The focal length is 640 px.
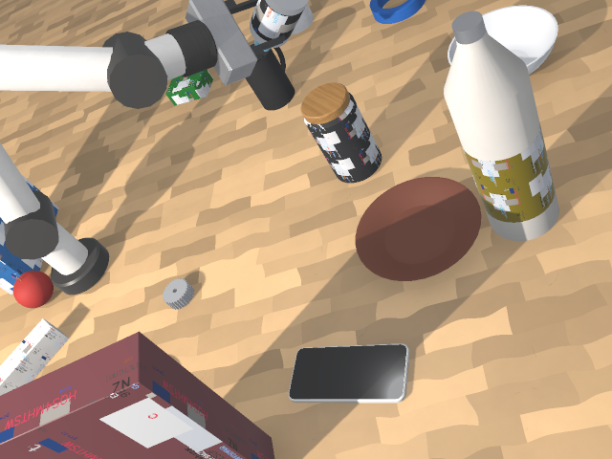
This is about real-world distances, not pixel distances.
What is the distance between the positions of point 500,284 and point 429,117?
34.5cm

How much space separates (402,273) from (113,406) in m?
0.415

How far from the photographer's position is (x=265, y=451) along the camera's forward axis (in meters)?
0.760

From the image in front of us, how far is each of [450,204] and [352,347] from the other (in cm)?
24.6

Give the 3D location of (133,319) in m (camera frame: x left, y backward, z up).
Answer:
(0.281, -1.036, -0.147)

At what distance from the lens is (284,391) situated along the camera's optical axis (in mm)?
831

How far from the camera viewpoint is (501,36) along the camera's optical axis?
1.047m

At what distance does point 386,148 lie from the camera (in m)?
1.026

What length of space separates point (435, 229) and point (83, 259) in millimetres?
625

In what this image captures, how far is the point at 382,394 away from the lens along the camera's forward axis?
2.497 ft

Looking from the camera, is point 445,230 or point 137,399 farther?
point 445,230

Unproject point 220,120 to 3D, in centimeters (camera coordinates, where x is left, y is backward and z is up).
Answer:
(17.2, -128.0, 21.8)

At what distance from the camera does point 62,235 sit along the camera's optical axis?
3.572ft

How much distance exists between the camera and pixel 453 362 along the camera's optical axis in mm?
756

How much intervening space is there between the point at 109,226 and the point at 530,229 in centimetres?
78.4

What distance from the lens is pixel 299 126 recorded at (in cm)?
115.8

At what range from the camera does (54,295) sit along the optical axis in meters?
1.164

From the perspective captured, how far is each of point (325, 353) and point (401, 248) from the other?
0.595ft

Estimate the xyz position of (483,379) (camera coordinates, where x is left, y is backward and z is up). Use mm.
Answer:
(-202, -729, -171)
